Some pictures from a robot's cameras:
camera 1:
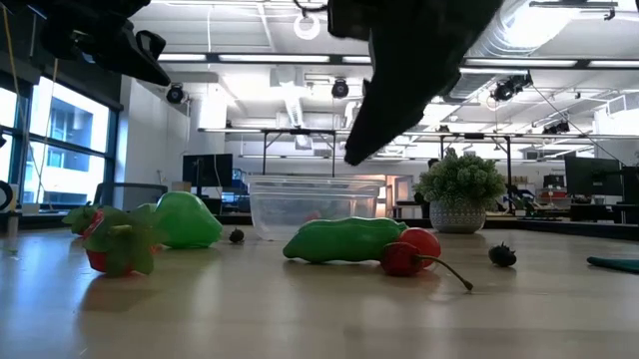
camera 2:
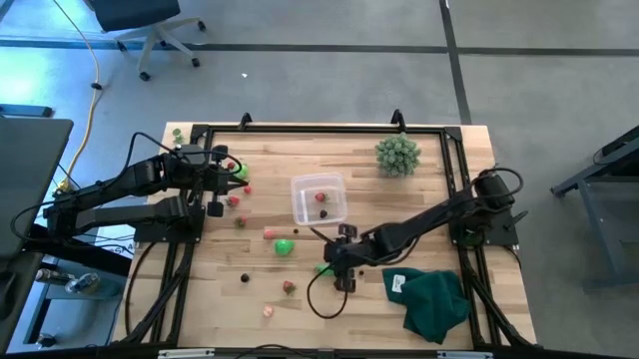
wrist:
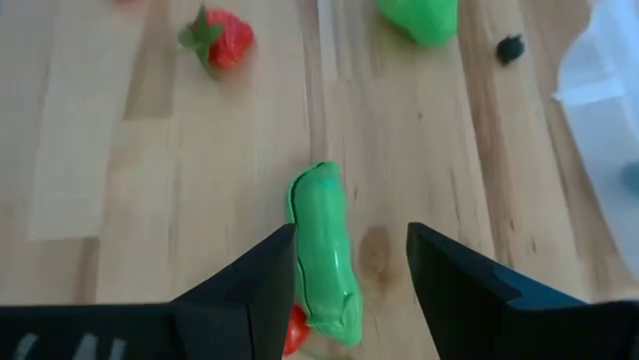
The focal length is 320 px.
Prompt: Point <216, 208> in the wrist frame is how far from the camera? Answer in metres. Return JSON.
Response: {"answer_m": 0.185}

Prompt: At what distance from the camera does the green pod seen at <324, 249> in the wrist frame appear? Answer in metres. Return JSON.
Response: {"answer_m": 0.152}

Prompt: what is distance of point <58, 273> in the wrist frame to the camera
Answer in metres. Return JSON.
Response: {"answer_m": 0.179}

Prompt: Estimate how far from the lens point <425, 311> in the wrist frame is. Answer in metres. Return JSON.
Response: {"answer_m": 0.091}

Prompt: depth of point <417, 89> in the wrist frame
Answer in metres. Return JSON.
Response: {"answer_m": 0.200}

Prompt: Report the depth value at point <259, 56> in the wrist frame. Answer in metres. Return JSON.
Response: {"answer_m": 0.206}

